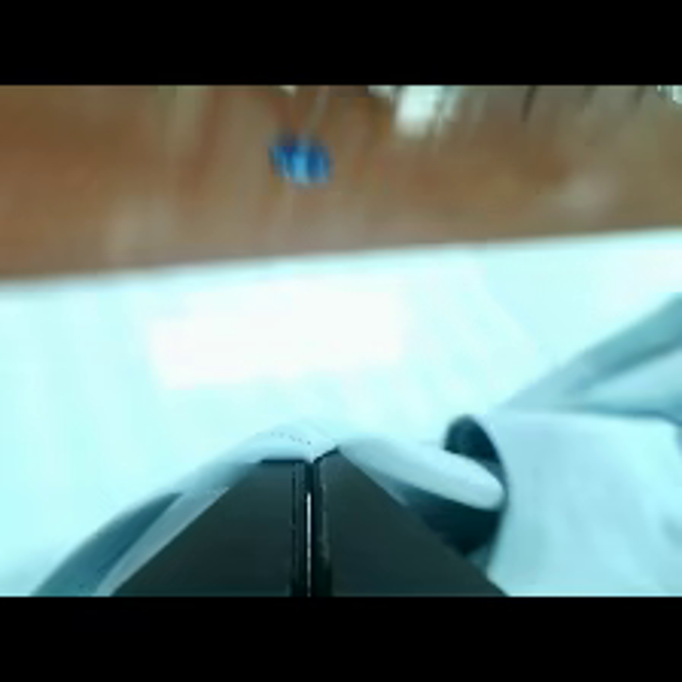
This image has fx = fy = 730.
depth reading for the point at column 89, row 442:
77.0 cm
excess range of the point at column 406, row 190 relative to the point at column 360, row 369:
29.1 cm
the point at column 281, row 120 depth (from camera):
126.3 cm
farther item, the point at column 400, row 260 vs the point at column 74, row 497:
The point at column 400, row 260
the point at column 220, row 214 camera distance:
106.0 cm
the point at column 406, row 190 to the point at column 360, row 369 dist:
42.6 cm
